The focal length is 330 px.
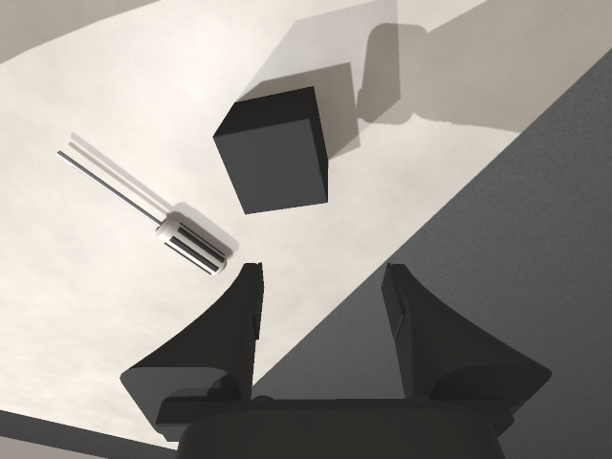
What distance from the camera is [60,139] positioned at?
0.676ft

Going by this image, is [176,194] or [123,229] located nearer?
[176,194]

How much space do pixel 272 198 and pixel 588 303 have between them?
74.18 inches

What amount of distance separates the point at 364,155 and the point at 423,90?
47mm

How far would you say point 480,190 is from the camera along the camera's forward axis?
115.0 centimetres

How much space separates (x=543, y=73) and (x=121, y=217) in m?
0.277

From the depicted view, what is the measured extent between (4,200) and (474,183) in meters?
1.204

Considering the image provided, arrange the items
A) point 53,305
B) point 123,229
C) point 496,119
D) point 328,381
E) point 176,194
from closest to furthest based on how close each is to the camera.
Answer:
point 496,119 < point 176,194 < point 123,229 < point 53,305 < point 328,381

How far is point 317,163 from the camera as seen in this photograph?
0.156 m

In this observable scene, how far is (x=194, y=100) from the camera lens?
18.6 cm

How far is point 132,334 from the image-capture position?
34.9cm

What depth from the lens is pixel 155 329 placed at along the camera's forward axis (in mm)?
340

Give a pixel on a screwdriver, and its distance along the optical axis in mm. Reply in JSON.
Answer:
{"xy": [168, 230], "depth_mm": 230}

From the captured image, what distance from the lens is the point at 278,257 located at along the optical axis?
0.861 ft

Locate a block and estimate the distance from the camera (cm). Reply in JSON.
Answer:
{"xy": [275, 151], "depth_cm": 15.3}

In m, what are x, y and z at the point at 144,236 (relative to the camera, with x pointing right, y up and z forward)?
(-0.125, -0.006, 0.256)

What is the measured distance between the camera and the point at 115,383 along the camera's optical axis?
430 millimetres

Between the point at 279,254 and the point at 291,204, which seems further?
the point at 279,254

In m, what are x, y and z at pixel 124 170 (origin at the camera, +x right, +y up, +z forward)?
(-0.120, 0.039, 0.218)
